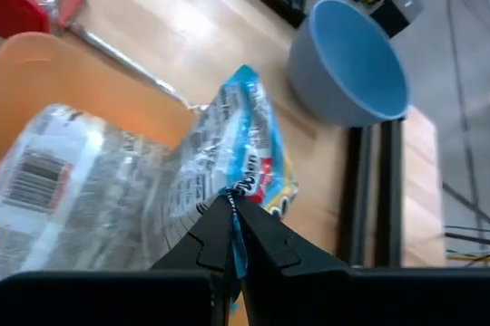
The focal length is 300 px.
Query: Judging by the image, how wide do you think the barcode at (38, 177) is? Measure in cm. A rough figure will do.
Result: 2
